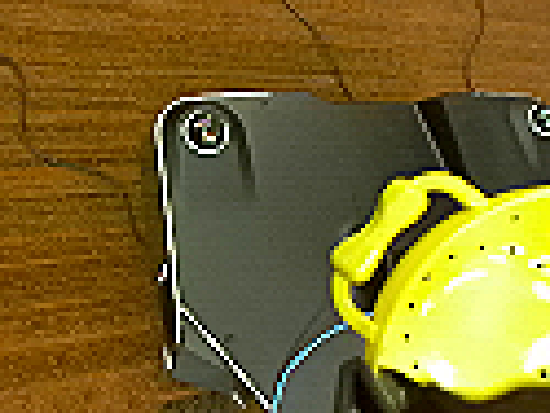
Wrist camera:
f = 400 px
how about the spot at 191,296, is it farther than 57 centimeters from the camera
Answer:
No
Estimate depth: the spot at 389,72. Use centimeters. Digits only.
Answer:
75.8
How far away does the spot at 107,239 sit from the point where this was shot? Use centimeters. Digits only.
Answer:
54.9
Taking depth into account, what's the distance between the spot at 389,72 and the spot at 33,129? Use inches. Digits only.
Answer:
24.5
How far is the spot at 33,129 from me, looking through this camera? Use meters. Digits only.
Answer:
0.644
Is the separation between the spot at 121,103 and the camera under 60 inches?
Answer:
Yes
